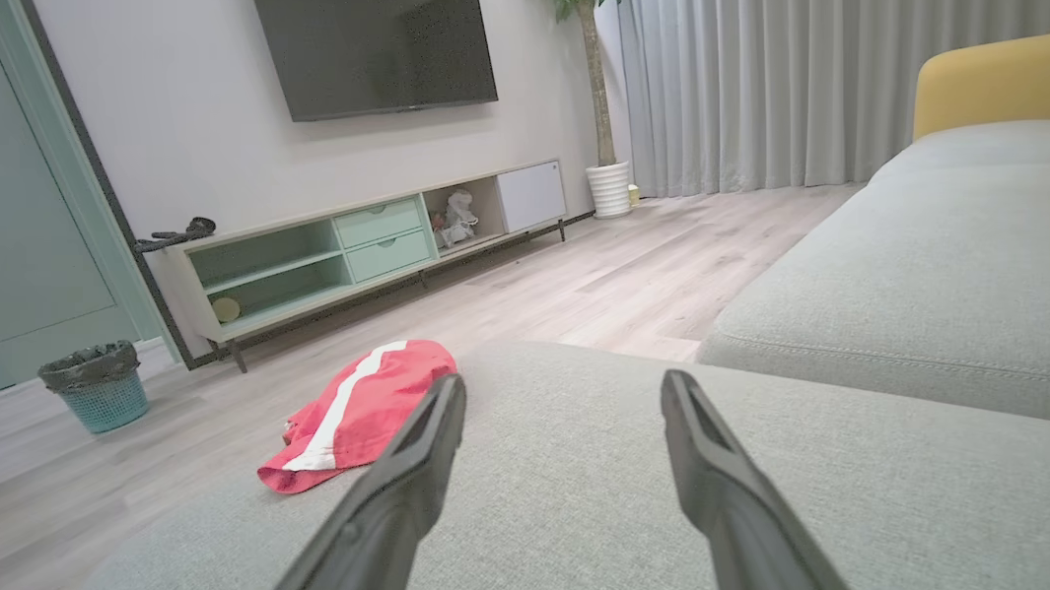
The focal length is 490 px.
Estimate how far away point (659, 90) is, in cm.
373.2
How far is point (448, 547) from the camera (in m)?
0.28
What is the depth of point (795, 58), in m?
3.10
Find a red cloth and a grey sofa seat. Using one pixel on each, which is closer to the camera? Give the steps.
Red cloth: pixel (339, 431), depth ≈ 40.0 cm
Grey sofa seat: pixel (996, 520), depth ≈ 22.5 cm
Depths: 22.5 < 40.0
Closer to the camera: grey sofa seat
